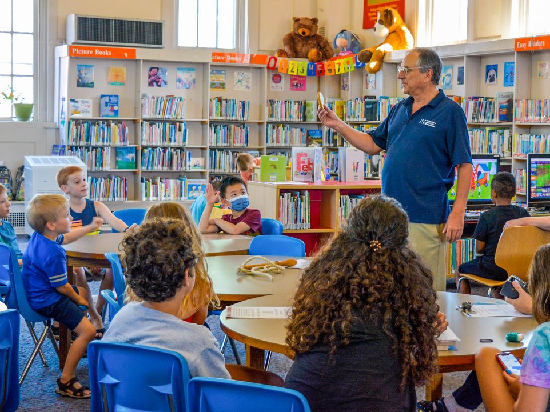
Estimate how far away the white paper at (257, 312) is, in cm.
261.3
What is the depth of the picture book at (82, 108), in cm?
960.2
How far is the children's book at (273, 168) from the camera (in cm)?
635.9
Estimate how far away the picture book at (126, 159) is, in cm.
989.8
